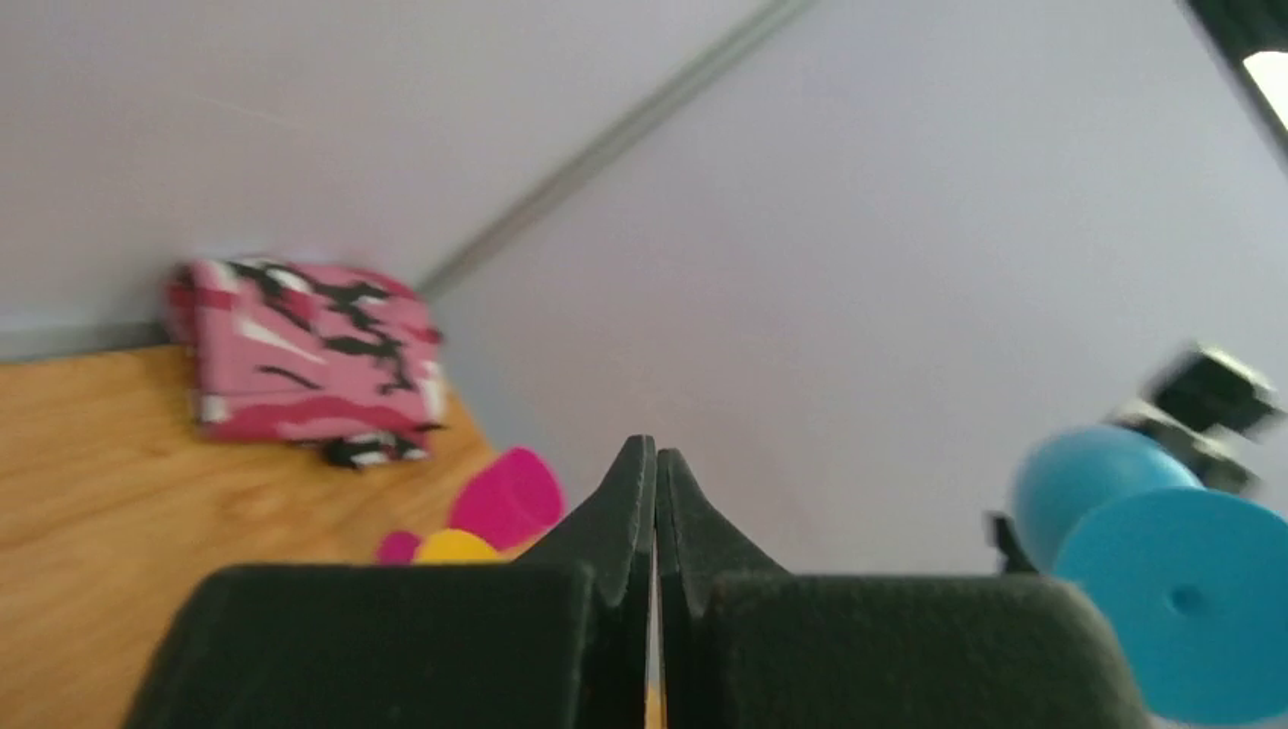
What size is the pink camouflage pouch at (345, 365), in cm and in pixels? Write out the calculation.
Physical size ≈ 23.2 cm
Edge pixels: (189, 349), (441, 376)
Apparent size = sqrt((441 - 189)^2 + (376 - 349)^2) = 253 px
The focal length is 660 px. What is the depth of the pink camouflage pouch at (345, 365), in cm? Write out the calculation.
Depth = focal length * physical size / apparent size = 660 * 23.2 / 253 = 60.5 cm
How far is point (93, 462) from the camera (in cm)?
44.7
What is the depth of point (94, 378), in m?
0.48
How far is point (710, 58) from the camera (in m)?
0.78
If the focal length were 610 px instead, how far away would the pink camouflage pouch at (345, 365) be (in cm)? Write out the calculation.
Depth = focal length * physical size / apparent size = 610 * 23.2 / 253 = 55.9 cm
